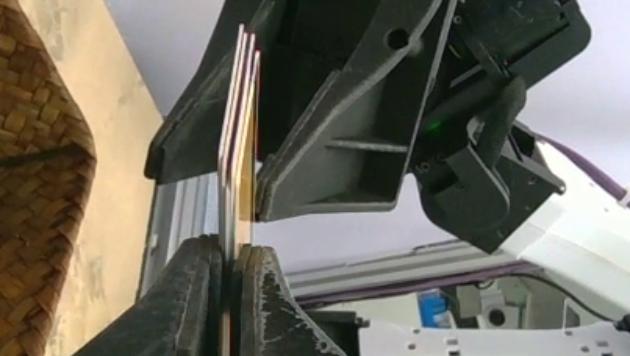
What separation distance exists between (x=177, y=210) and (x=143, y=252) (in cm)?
8.6

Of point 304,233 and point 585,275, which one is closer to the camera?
point 585,275

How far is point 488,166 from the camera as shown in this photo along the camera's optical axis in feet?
1.157

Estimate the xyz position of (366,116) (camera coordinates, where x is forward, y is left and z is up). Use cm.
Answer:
(24.8, -1.8, 2.3)

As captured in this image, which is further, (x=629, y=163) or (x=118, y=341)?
(x=629, y=163)

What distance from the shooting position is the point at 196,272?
0.117m

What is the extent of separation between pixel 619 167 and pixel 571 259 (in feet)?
1.356

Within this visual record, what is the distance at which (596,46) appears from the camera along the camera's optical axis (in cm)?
64.9

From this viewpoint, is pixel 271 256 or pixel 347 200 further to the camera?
pixel 347 200

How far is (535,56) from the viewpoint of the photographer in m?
0.340

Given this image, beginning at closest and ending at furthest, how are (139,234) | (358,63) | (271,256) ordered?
(271,256)
(358,63)
(139,234)

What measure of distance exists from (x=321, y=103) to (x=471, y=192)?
158mm

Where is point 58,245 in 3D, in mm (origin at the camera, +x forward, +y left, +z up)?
(263, 102, -27)

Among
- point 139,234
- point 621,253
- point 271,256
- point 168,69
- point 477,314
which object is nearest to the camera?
point 271,256

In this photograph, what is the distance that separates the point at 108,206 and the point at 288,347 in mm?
417

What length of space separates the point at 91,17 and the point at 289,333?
1.541ft

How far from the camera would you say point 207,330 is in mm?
96

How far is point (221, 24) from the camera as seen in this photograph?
248mm

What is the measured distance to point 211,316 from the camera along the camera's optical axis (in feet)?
0.334

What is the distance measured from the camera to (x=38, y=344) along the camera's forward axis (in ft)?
0.749

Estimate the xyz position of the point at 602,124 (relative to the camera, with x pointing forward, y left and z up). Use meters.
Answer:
(0.724, -0.299, 0.057)

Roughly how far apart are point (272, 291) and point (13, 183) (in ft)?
0.754

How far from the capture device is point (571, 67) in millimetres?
666
